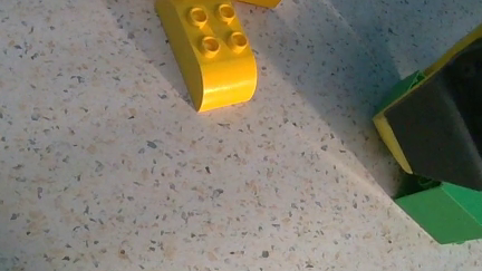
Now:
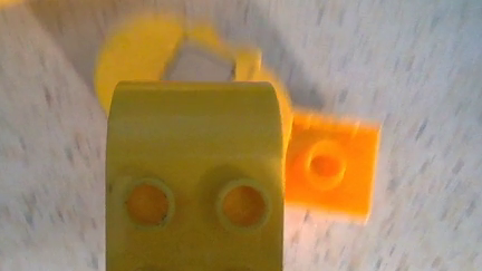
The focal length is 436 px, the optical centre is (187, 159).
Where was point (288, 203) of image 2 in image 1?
out of view
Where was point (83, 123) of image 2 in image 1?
out of view
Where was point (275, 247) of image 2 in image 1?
moved
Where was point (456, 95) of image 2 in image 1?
out of view
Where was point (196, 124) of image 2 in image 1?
out of view
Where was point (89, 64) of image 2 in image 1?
out of view
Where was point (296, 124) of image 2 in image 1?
out of view
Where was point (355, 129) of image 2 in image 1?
out of view
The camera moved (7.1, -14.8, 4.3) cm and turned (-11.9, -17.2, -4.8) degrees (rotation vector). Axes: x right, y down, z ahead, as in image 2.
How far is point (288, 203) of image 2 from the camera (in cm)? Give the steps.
Same point in image 1: out of view, so can't triangulate
Estimated depth: about 14.1 cm
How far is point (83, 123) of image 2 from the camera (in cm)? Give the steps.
Same point in image 1: out of view, so can't triangulate
Estimated depth: about 16.0 cm
